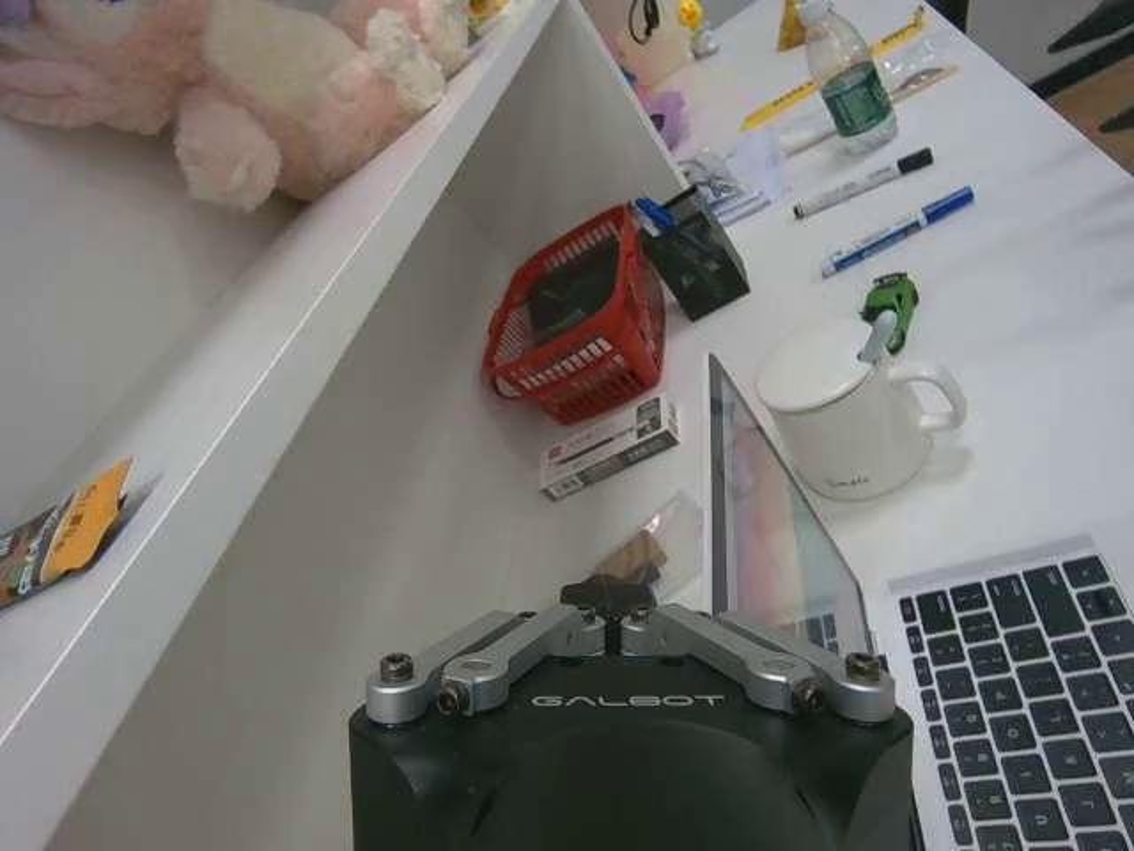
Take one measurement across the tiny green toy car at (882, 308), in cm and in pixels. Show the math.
True size ≈ 3.9 cm
Edge pixels: (864, 302), (912, 318)
Apparent size = √((912 − 864)² + (318 − 302)²) = 51 px
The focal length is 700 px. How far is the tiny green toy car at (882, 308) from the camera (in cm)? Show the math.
Distance = focal length × true size ÷ apparent size = 700 × 3.9 ÷ 51 = 53.5 cm
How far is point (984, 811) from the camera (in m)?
0.312
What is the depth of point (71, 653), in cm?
14.3
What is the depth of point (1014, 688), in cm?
33.8
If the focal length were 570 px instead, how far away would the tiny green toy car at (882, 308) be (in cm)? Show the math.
Distance = focal length × true size ÷ apparent size = 570 × 3.9 ÷ 51 = 43.6 cm
